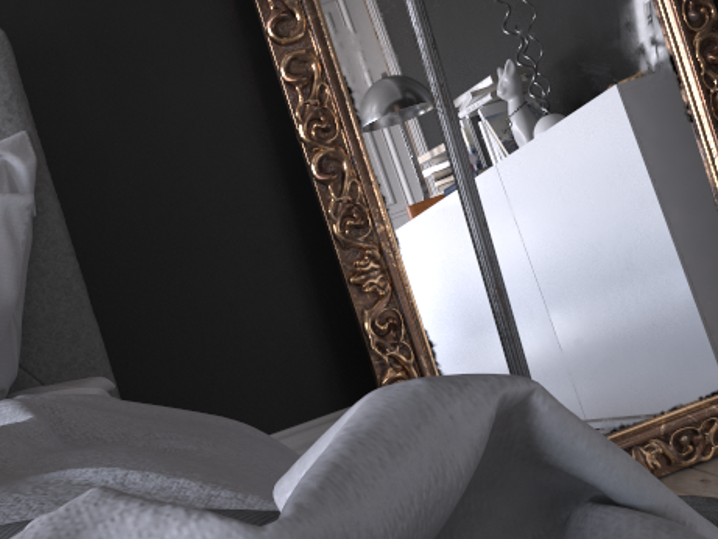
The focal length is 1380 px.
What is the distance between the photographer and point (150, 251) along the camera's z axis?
2871 mm

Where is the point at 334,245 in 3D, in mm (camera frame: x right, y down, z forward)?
(-51, -49, 2823)

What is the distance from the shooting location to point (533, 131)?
9.69 feet

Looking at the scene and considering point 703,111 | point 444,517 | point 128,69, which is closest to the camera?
point 444,517

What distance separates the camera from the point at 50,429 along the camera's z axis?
150cm

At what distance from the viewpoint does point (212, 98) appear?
290cm

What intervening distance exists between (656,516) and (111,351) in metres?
2.23

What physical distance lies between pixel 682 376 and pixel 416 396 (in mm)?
2423

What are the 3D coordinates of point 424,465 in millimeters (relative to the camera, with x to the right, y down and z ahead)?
(31, 93, 660)

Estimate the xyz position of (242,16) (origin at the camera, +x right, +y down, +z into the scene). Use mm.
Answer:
(-248, -535, 2918)

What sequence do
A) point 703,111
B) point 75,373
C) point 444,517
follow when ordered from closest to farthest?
1. point 444,517
2. point 75,373
3. point 703,111

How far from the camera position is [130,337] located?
2861 mm

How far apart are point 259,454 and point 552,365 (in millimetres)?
1298

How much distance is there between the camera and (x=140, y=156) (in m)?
2.86

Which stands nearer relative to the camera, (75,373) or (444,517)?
(444,517)

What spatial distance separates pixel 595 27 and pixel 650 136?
0.86ft

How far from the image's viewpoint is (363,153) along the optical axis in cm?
284

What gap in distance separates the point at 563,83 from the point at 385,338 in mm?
680

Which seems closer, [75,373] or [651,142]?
[75,373]

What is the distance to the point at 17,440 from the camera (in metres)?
1.43

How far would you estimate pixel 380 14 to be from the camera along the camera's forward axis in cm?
288

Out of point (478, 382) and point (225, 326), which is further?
point (225, 326)

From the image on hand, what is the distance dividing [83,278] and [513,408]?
2.20 m
